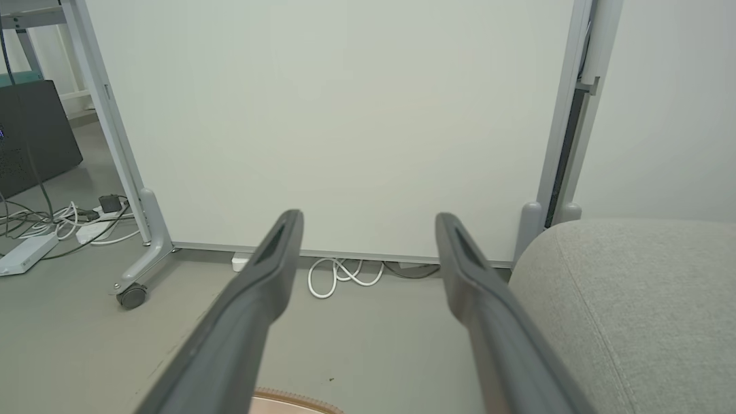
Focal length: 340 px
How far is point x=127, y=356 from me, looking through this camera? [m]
Approx. 0.698 m
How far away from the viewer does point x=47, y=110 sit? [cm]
Approx. 166.1 cm
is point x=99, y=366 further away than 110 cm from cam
No
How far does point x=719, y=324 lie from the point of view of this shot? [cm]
Approx. 25.6 cm
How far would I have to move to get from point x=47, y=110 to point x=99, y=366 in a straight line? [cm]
Approx. 169.4 cm
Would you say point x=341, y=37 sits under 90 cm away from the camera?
Yes
